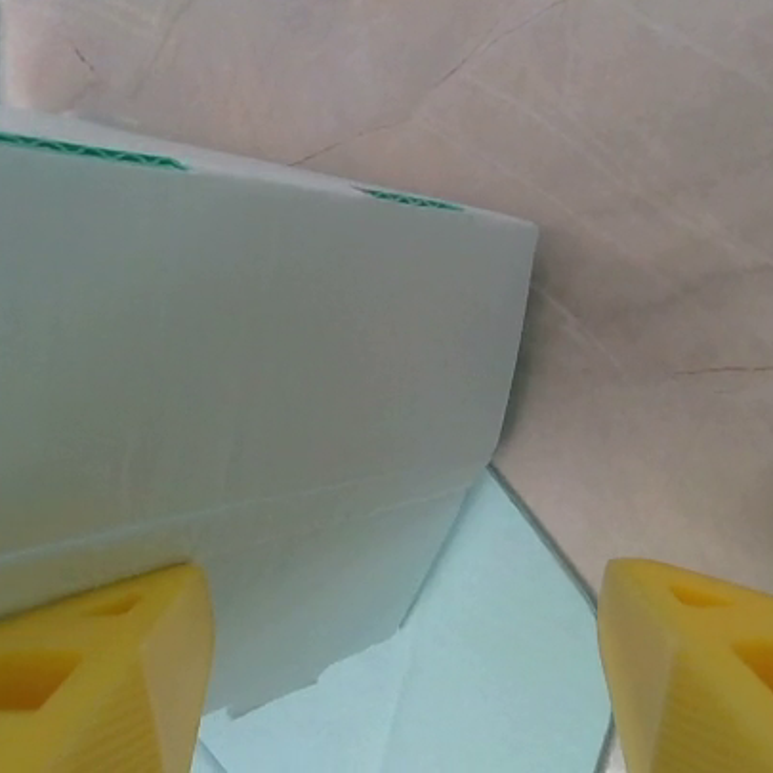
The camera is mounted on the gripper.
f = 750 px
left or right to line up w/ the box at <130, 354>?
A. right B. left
B
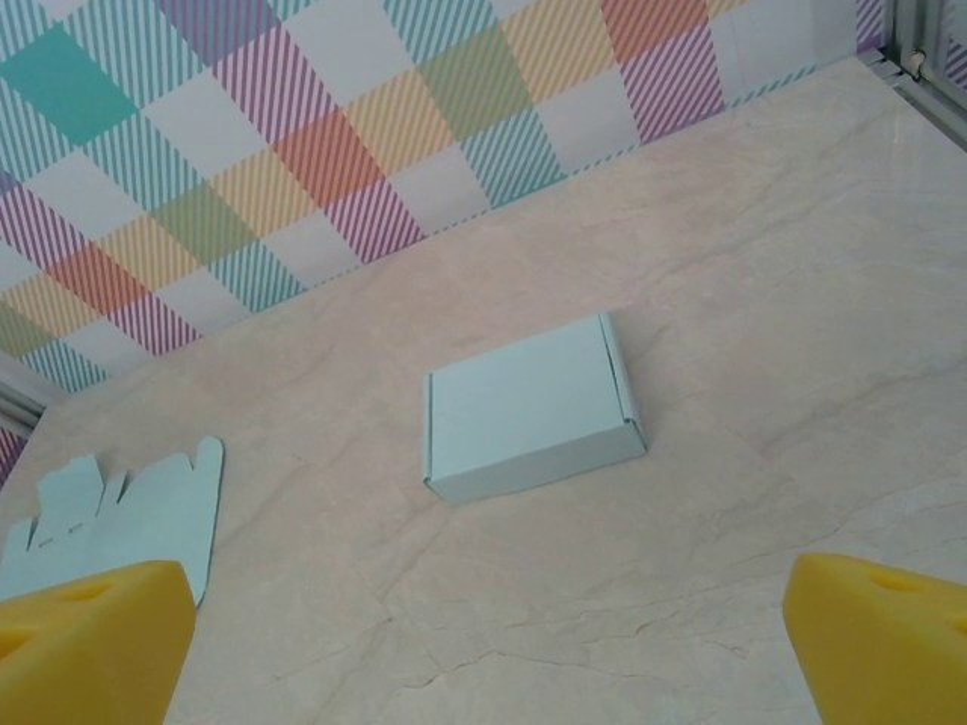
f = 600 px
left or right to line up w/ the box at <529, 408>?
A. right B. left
A
